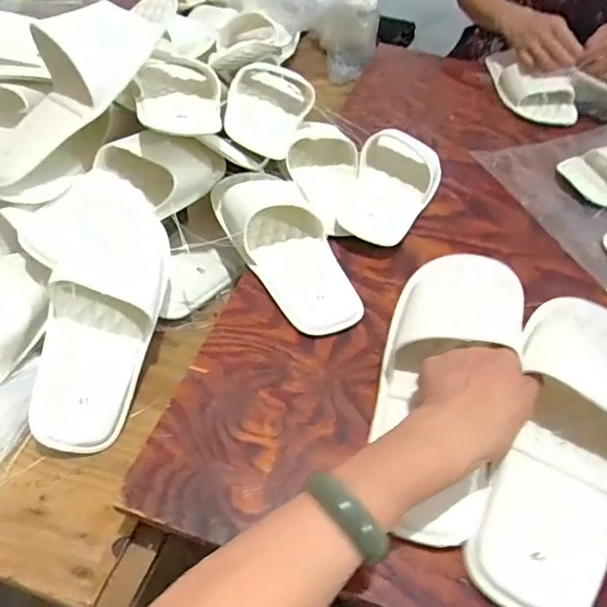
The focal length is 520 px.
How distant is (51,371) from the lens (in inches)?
17.30

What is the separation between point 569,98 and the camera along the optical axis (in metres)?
0.787

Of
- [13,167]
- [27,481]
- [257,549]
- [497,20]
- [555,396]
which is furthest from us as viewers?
[497,20]

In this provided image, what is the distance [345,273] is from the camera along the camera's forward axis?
538 millimetres

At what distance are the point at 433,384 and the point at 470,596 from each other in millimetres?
143

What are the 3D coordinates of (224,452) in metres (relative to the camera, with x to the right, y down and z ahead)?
(-0.061, 0.116, 0.405)

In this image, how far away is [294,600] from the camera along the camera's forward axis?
29.6 cm

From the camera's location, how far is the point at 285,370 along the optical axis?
460mm

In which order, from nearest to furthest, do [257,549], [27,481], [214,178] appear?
[257,549] → [27,481] → [214,178]

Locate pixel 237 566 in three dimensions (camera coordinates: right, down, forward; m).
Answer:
(-0.038, 0.153, 0.303)

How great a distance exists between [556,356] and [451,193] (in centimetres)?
28.7

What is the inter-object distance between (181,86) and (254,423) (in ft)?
1.389

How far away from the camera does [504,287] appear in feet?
1.526

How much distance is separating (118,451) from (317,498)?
0.223m

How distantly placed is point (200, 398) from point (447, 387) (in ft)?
0.655

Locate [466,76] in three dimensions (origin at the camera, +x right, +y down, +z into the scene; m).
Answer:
(0.273, -0.382, 0.877)

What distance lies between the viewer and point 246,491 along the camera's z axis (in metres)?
0.387

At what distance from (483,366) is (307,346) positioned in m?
0.165

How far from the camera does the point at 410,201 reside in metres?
0.608

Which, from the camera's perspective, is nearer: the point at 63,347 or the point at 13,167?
the point at 63,347

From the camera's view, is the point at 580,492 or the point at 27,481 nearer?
the point at 580,492

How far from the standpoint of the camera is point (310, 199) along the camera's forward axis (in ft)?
1.979

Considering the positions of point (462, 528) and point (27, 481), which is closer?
point (462, 528)
